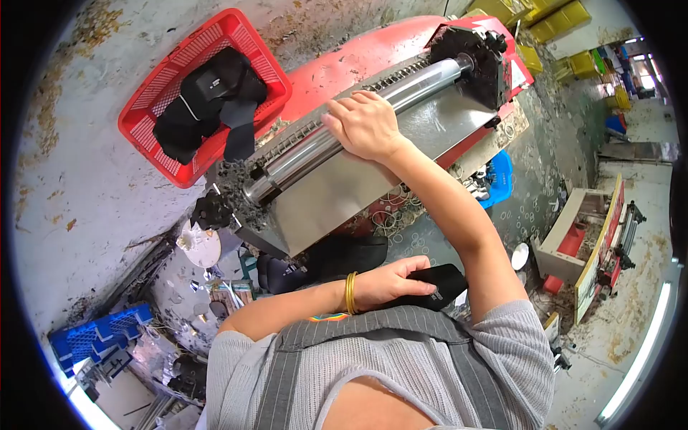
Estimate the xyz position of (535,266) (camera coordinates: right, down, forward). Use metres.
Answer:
(1.823, 0.551, 1.558)

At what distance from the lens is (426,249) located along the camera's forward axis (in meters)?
1.350

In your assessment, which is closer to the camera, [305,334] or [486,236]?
[305,334]

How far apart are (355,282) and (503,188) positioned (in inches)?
52.38

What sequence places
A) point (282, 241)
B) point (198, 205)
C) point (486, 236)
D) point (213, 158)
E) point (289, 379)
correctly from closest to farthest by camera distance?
1. point (289, 379)
2. point (198, 205)
3. point (486, 236)
4. point (282, 241)
5. point (213, 158)

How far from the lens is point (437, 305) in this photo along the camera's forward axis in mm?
275

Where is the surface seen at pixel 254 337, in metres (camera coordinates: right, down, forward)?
(-0.133, 0.174, 0.245)

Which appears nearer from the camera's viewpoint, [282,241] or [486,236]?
[486,236]

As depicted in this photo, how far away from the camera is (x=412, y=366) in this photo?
0.545 ft

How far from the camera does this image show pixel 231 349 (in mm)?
207

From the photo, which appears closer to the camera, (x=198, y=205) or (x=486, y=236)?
(x=198, y=205)

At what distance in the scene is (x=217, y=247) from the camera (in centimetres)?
93.1

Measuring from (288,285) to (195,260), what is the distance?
2.478 ft

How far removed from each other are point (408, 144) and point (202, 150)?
0.544 meters

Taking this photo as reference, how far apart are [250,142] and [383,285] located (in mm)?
451

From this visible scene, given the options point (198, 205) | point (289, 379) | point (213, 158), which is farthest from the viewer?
point (213, 158)

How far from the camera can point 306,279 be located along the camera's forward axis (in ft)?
1.780

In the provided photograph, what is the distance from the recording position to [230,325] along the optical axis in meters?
0.255

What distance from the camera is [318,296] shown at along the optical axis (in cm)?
26.8

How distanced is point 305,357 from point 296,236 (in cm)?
40.9

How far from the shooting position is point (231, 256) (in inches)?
49.41

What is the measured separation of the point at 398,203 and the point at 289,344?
43.9 centimetres

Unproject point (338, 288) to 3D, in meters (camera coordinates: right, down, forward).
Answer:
(-0.016, 0.099, 0.269)
